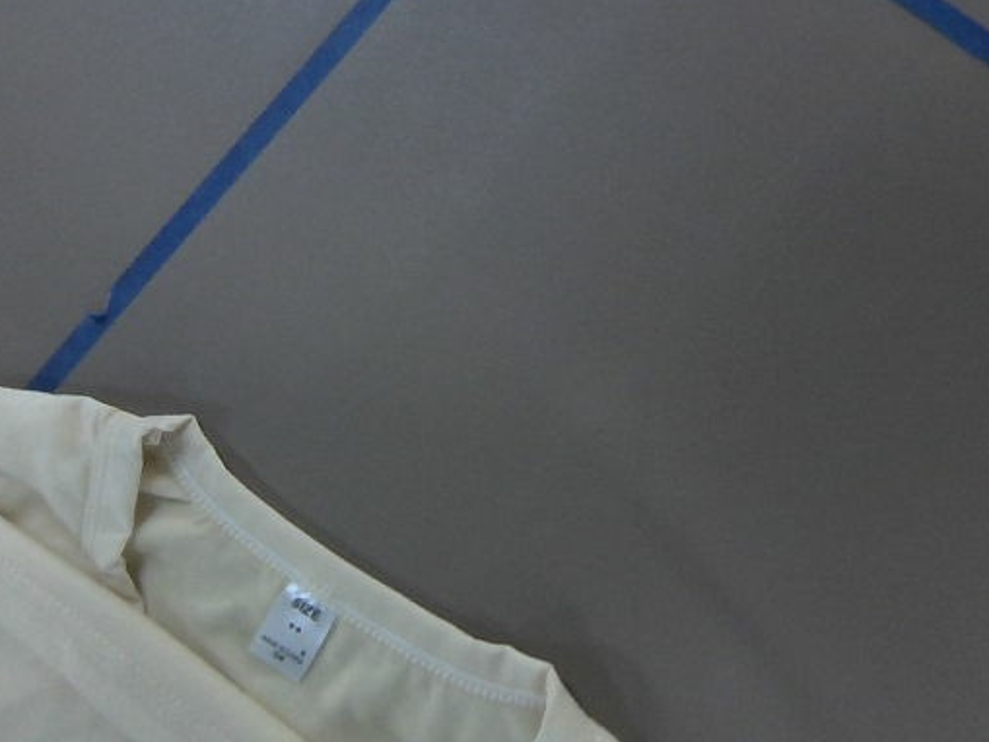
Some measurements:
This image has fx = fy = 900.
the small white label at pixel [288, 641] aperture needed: 2 cm
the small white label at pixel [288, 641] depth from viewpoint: 30 cm
